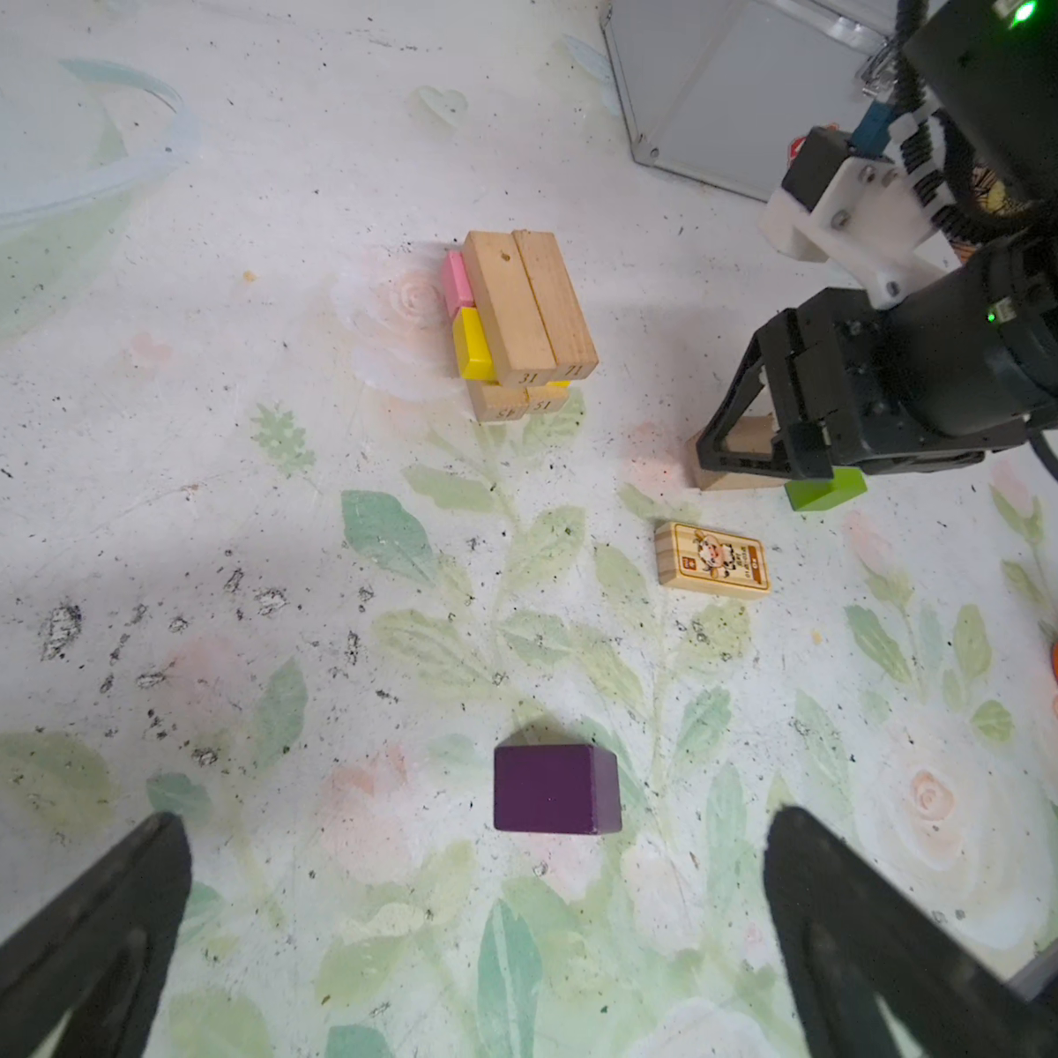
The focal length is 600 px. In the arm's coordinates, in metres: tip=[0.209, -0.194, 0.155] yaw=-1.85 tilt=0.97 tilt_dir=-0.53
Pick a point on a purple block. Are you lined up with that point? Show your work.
Purple block: at (557, 786)
Spot straight below the gripper: (338, 838)
Error right in the image ≈ 0.079 m
Error up in the image ≈ 0.015 m
Image right, in the arm's axes = (cos(yaw), sin(yaw)) = (cos(-1.85), sin(-1.85)) = (-0.276, -0.961)
Image up, in the arm's axes = (-sin(yaw), cos(yaw)) = (0.961, -0.276)
Move = error right × image right + error up × image up = 0.079 × (-0.276, -0.961) + 0.015 × (0.961, -0.276) = (-0.007, -0.080) m
Goal = tip + move = (0.209, -0.194) + (-0.007, -0.080) = (0.202, -0.274) m
Length of the move = √((-0.007)² + (-0.080)²) = 0.080 m
Lined up (within 0.02 m)? 0.080 ≥ 0.02, so no
